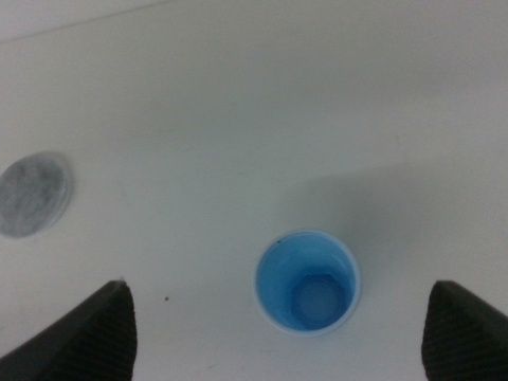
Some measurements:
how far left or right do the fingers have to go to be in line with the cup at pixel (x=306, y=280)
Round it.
Right: 4 centimeters.
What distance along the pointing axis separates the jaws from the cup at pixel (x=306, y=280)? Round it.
23 centimeters.
